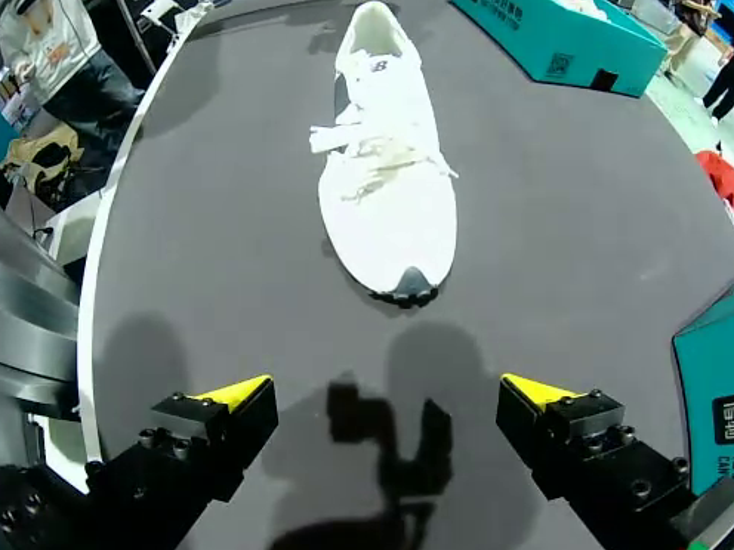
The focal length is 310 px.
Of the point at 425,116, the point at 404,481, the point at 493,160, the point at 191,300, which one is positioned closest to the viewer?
the point at 404,481

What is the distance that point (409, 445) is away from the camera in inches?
8.02

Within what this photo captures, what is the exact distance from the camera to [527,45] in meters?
0.333

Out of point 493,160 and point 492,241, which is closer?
point 492,241

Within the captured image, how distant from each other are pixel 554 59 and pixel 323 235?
1.355 feet

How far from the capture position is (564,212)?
0.268 metres

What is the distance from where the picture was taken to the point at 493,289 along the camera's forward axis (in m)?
0.244

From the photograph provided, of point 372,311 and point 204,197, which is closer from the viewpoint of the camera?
point 372,311

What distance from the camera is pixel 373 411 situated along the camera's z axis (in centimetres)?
21.5

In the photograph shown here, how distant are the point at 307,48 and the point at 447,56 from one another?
224 millimetres

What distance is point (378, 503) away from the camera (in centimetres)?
18.8

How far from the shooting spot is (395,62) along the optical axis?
22.7 centimetres

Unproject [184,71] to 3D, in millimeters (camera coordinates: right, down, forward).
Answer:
(-352, -376, 423)

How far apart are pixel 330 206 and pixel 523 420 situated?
18.9 cm

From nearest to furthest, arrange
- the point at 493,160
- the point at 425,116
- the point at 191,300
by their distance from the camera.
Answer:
the point at 425,116 → the point at 191,300 → the point at 493,160

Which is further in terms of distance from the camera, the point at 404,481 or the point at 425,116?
the point at 425,116

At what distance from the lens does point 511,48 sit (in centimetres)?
37.1

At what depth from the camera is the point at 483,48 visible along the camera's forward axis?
393 mm

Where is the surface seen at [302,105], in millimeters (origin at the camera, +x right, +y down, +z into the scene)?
(-82, -207, 340)

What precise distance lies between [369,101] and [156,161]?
12.06 inches

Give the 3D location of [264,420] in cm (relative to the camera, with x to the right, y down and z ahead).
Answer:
(-3.6, 5.0, 9.6)

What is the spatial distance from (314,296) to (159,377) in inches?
6.61

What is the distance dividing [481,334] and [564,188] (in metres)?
0.192
